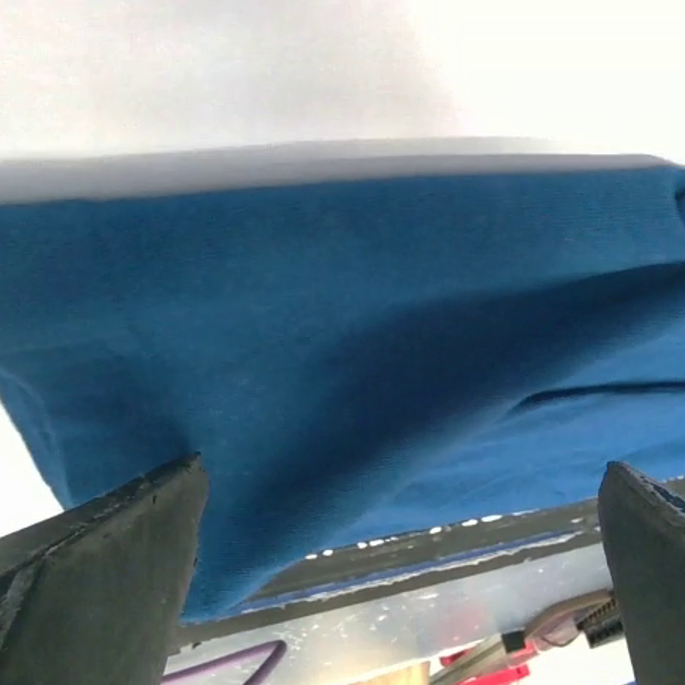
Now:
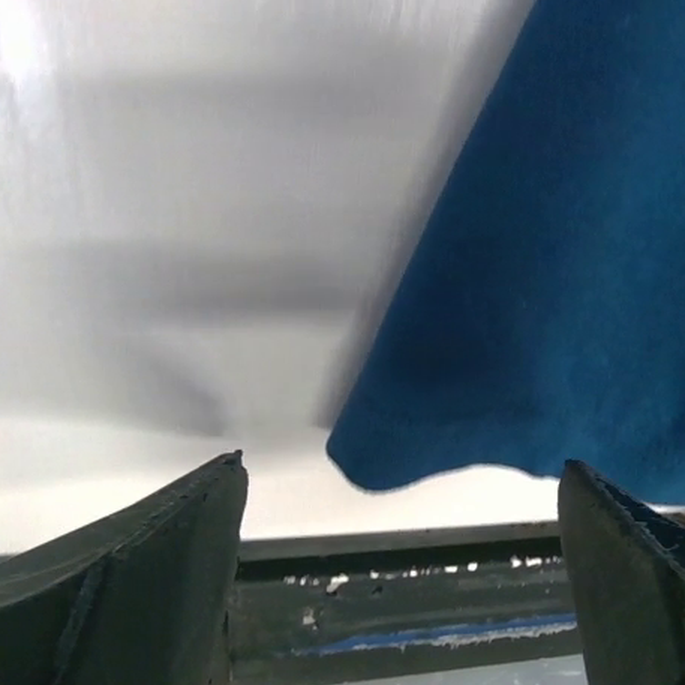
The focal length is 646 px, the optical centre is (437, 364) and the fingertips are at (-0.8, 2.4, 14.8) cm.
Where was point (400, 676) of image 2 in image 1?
[289, 619]
